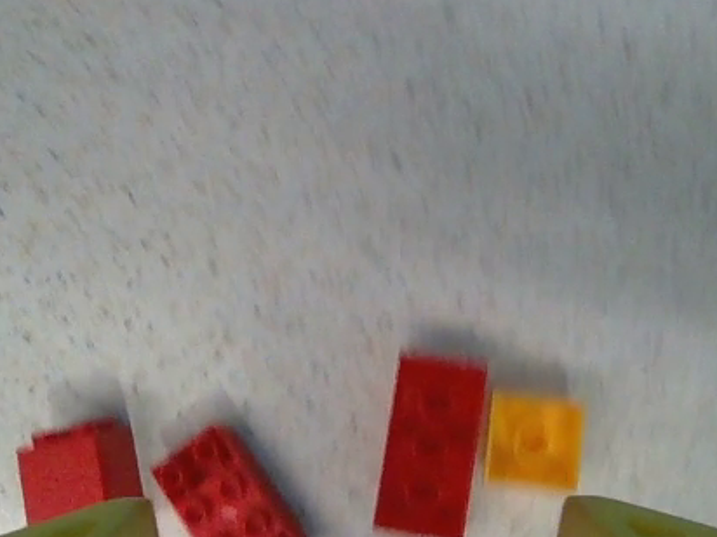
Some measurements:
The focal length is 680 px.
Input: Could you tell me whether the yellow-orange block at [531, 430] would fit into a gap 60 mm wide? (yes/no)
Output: yes
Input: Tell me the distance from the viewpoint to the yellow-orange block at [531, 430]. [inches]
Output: 9.3 in
